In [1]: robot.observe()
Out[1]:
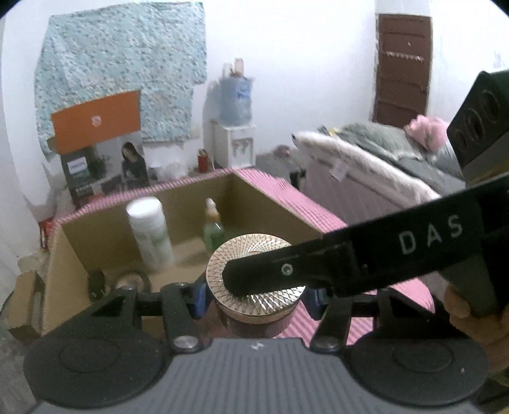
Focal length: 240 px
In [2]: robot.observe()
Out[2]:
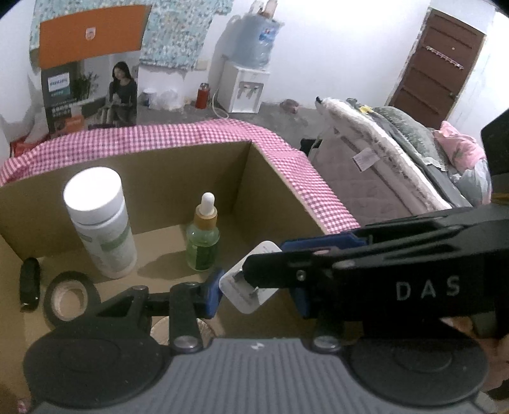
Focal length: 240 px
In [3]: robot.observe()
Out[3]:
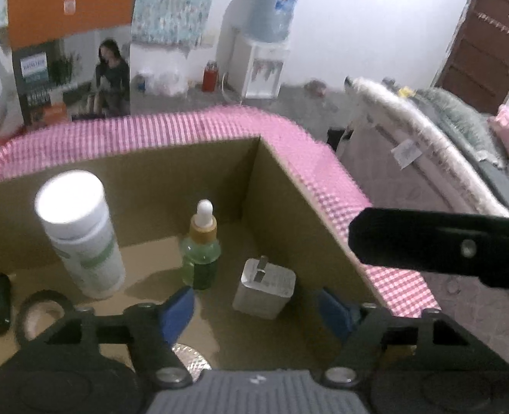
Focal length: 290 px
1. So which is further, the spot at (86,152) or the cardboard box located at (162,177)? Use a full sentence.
Of the spot at (86,152) and the cardboard box located at (162,177), the one farther from the camera is the spot at (86,152).
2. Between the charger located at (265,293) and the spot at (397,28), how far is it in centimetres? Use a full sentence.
As the crow flies, the spot at (397,28) to the charger located at (265,293) is 250.2 cm.
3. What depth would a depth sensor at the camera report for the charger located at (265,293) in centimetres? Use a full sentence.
The camera sees the charger located at (265,293) at a depth of 21.4 cm.
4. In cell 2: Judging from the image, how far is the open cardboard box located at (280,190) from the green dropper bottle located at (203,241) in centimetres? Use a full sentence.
The open cardboard box located at (280,190) and the green dropper bottle located at (203,241) are 8.6 cm apart.
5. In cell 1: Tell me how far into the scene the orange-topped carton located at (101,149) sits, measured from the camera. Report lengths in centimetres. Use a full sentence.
Looking through the camera, the orange-topped carton located at (101,149) is about 93.4 cm away.
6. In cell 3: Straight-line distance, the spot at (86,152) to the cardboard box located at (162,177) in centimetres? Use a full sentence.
The segment joining the spot at (86,152) and the cardboard box located at (162,177) has a length of 19.2 cm.
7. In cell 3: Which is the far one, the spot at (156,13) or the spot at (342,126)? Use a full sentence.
Seen from the camera, of the spot at (156,13) and the spot at (342,126) the further one is the spot at (342,126).
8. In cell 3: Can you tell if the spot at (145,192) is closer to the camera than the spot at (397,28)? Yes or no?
Yes
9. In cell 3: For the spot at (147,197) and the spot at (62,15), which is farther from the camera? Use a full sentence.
Between the spot at (147,197) and the spot at (62,15), the greater distance from the camera belongs to the spot at (62,15).
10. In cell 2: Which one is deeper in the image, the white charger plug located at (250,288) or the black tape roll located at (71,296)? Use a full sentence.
Of the pair the black tape roll located at (71,296) and the white charger plug located at (250,288), the one farther out is the black tape roll.
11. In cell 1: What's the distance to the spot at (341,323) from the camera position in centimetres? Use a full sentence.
The estimated depth of the spot at (341,323) from the camera is 7.0 cm.
